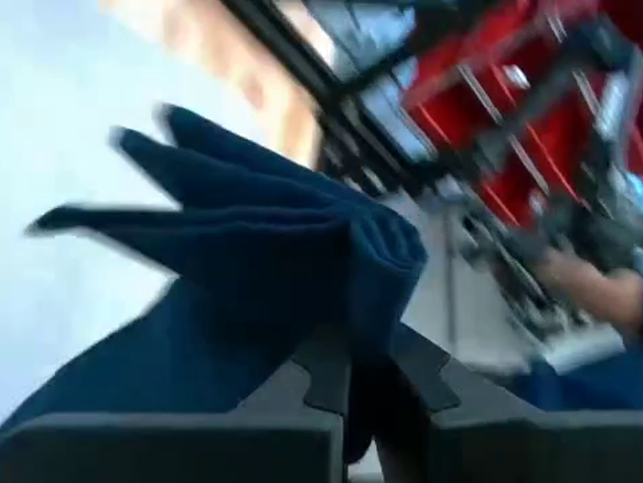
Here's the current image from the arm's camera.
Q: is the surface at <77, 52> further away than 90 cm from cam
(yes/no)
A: no
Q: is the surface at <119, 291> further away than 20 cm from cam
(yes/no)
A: yes
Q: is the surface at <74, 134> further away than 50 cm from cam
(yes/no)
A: no
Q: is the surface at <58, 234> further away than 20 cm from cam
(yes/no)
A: yes
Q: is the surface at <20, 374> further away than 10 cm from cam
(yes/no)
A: yes
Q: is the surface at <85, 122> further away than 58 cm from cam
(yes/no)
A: no
